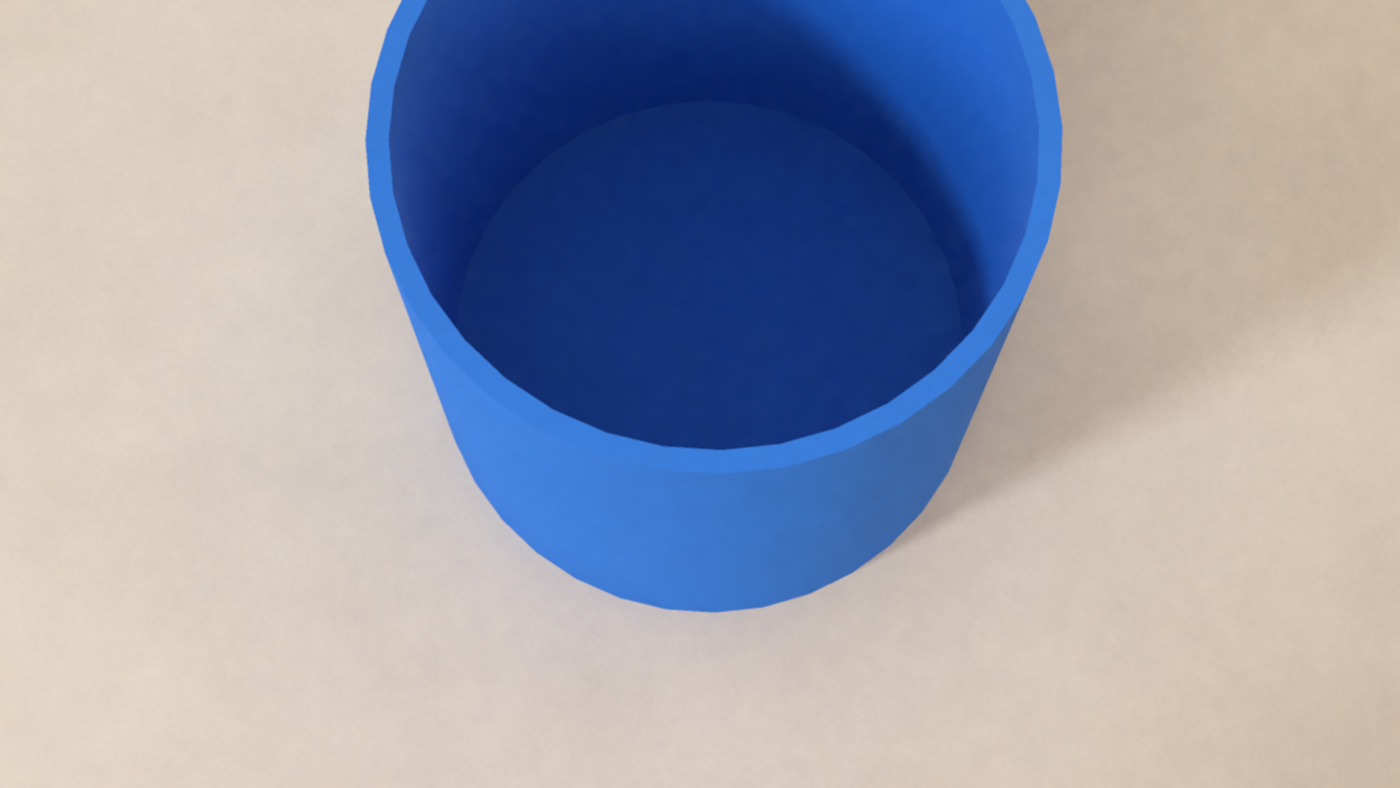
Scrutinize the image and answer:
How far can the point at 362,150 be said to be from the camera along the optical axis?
43.8 centimetres

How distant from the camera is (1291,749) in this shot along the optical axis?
41.3cm

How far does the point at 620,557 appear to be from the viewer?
0.38 meters

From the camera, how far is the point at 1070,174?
1.436 feet

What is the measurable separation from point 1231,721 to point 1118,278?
7.6 centimetres

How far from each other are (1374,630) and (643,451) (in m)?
0.15

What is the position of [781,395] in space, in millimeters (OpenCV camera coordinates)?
(13, 0, 423)

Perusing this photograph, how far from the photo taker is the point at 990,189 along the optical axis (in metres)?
0.38

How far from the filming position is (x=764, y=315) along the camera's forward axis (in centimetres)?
42.7

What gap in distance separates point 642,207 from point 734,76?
0.03 metres

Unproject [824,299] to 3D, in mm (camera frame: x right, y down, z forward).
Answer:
(21, -16, 428)

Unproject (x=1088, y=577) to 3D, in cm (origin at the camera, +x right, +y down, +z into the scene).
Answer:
(6.3, 3.0, 42.0)

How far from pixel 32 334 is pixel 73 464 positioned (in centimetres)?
2.4

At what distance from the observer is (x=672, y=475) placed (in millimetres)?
324

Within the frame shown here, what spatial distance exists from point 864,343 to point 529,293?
0.183 ft

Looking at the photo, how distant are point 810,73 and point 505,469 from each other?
0.09 m

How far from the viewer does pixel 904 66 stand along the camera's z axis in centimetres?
38.9

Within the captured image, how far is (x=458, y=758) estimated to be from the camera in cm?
41.2
